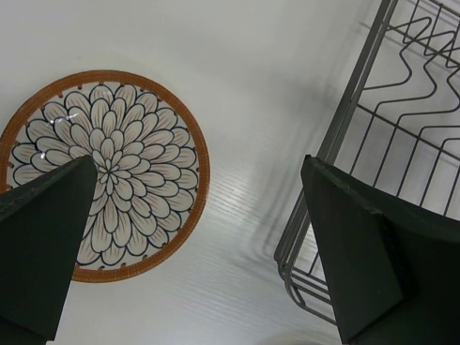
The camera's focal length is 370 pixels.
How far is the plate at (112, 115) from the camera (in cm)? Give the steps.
True size ≈ 20.3 cm
Opposite edges: (35, 94), (179, 245)
Size in the image = √((179 - 35)² + (245 - 94)²) = 209 px
Distance = focal length × true size / size in the image = 370 × 20.3 / 209 = 35.9 cm
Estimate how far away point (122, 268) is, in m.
0.35
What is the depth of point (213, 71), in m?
0.41
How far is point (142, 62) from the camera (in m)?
0.41
